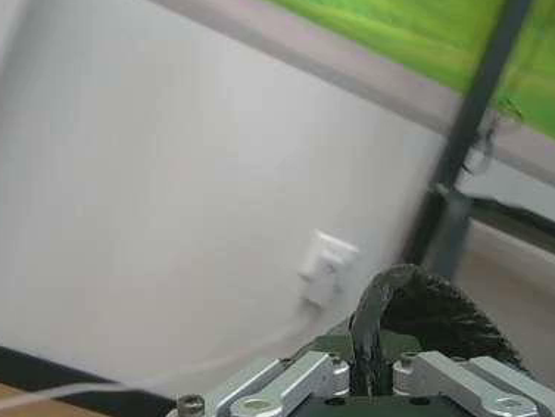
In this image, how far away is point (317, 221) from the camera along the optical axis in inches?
41.77

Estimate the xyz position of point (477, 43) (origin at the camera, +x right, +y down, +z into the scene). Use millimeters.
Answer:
(378, -312, 1063)

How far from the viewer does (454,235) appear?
2.739 ft

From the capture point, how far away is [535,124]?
43.02 inches

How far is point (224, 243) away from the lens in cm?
104.5

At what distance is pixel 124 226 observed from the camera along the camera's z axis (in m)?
1.02

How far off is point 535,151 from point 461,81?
8.10 inches

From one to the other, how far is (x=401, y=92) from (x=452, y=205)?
0.978ft

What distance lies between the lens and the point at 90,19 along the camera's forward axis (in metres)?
0.99

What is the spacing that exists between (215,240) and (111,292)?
0.649 ft

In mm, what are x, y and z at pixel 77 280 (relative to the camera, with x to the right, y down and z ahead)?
(-338, 123, 1021)

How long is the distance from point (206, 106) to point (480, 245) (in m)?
0.58

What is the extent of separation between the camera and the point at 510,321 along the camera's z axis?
1.12 metres

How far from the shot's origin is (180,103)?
3.330ft

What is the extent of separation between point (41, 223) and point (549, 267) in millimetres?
954

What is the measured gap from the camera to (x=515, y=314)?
112.5cm

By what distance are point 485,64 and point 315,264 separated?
0.46 meters

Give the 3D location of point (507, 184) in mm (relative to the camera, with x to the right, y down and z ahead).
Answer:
(450, -46, 1098)
